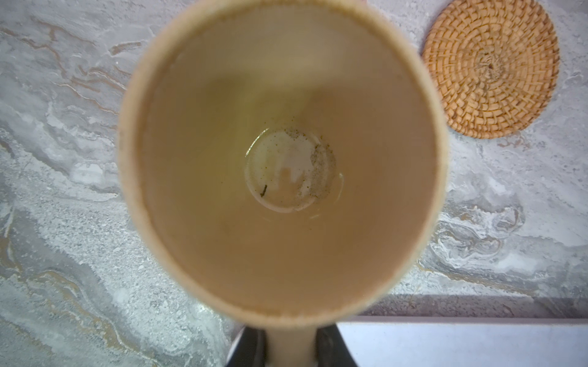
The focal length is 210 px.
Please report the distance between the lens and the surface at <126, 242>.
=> 160 mm from the camera.
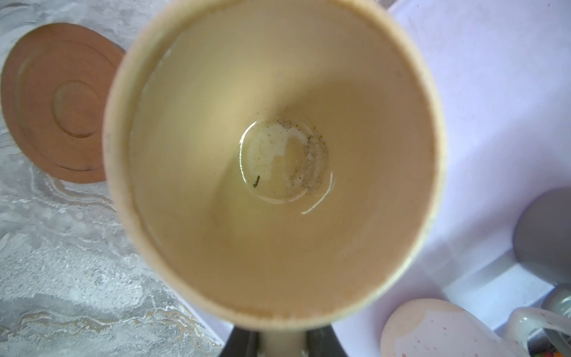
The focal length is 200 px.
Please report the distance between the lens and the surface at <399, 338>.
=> 152 mm from the camera.
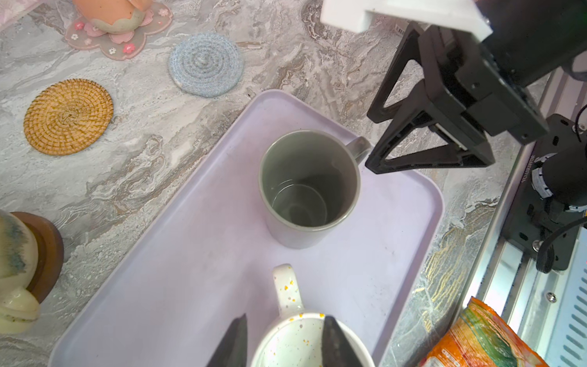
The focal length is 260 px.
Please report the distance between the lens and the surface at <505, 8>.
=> 141 mm from the camera.
